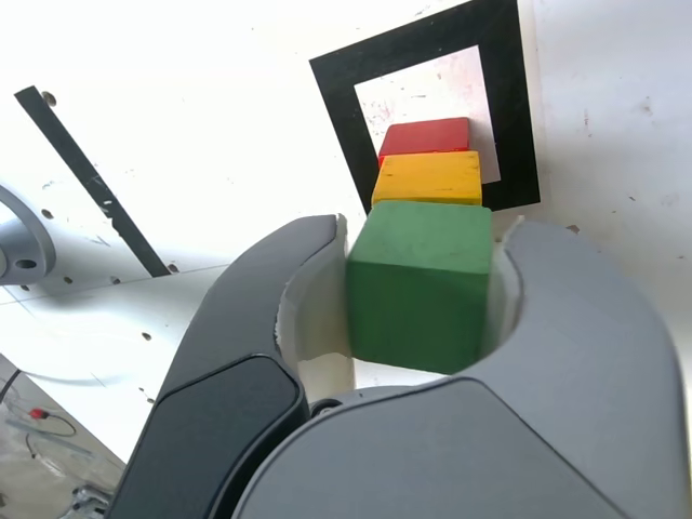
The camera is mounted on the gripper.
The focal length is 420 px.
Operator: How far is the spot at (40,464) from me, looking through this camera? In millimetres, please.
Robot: Close to 2838mm.
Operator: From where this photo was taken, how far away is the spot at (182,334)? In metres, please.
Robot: The camera is 0.376m from the spot at (182,334).
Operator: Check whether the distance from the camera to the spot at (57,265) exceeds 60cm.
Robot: No.
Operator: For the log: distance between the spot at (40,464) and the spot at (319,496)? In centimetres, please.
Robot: roughly 371.7cm
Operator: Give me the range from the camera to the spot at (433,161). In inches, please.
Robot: That's 6.6in.
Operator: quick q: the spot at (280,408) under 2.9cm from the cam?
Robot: No.
